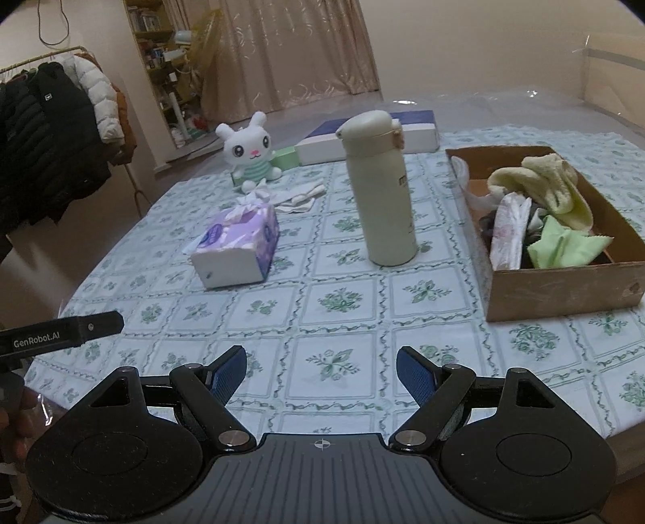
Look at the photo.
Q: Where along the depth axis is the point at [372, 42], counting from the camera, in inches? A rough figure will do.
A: Around 42 in.
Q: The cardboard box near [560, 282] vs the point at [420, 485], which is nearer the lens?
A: That would be the point at [420, 485].
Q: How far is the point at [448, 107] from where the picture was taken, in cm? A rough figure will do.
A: Roughly 93 cm.
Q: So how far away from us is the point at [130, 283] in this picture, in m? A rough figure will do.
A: That's 0.50 m.
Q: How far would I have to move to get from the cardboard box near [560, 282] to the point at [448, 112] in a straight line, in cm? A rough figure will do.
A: 93 cm or so.
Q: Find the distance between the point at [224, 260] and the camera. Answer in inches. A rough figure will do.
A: That's 15 in.
